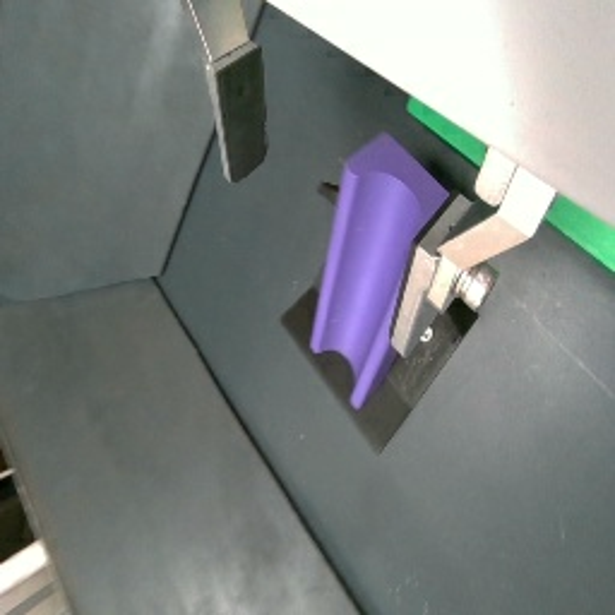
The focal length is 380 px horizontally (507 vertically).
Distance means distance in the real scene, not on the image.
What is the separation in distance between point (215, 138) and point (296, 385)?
21.8 cm

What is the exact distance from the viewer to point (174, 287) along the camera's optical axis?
1.509 ft

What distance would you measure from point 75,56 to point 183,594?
403mm

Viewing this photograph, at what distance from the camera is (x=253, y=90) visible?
0.481 feet

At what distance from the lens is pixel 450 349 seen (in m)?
0.287

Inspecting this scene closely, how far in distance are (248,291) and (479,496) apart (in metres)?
0.254

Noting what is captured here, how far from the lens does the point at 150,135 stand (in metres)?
0.394

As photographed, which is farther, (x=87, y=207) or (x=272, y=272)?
(x=87, y=207)

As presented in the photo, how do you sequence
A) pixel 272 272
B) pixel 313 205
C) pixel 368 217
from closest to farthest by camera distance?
pixel 368 217 < pixel 313 205 < pixel 272 272

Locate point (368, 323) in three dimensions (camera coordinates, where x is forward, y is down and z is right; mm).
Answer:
(270, 9, 49)

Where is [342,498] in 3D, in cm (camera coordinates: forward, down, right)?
(35.7, 13.7, 4.0)

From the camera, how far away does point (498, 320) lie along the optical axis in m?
0.273

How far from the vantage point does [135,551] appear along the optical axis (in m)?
0.367

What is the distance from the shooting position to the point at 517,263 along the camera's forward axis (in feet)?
0.866

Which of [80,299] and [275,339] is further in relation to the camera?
[80,299]

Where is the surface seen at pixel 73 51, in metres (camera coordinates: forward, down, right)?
(0.359, -0.186, -0.220)

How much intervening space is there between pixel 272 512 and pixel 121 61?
1.207ft

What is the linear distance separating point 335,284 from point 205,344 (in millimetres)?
232

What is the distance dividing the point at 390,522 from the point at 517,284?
0.609ft

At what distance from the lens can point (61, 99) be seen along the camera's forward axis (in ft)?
1.233

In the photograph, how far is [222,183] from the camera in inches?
15.95

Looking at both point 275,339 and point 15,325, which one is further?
point 15,325

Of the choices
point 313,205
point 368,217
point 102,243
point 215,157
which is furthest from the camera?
point 102,243
